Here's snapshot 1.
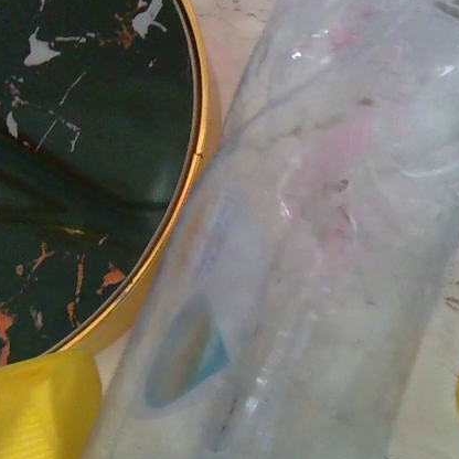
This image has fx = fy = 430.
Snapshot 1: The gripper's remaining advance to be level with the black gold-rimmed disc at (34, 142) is 0.039 metres.
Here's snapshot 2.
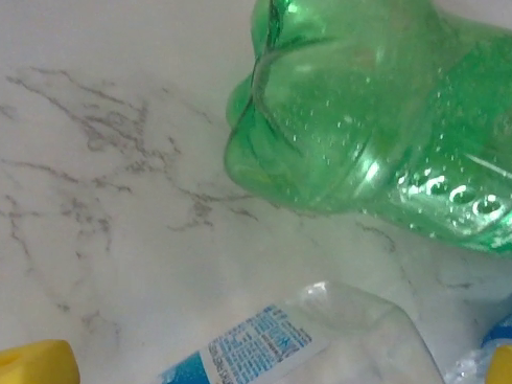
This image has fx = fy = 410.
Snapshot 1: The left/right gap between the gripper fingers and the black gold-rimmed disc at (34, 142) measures 0.064 metres to the left.
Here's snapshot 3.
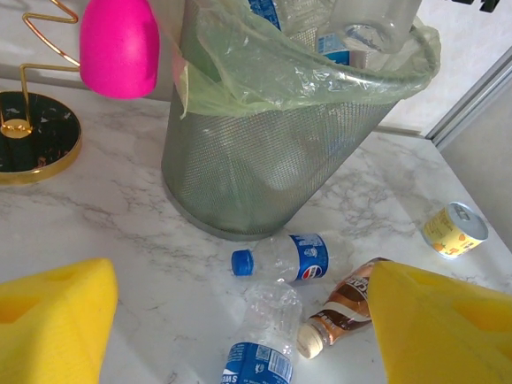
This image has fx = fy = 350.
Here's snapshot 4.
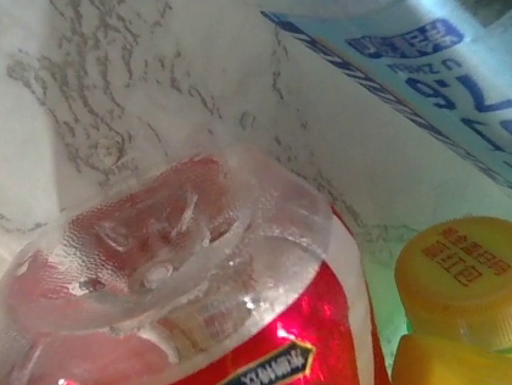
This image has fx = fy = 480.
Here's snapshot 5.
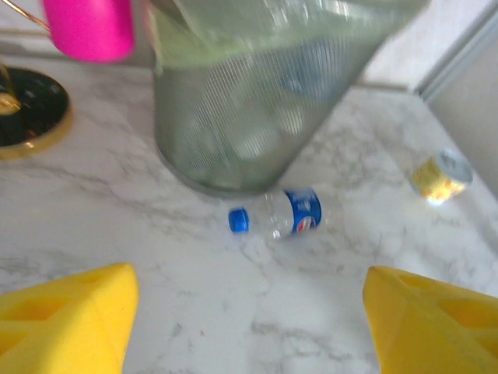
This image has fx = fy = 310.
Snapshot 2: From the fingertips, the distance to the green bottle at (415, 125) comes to 0.061 metres.
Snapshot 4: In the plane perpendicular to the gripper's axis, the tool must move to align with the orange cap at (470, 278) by 0.053 metres to the right and 0.012 metres up.
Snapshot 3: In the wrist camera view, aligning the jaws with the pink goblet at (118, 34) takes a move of 0.118 metres to the left and 0.024 metres up.
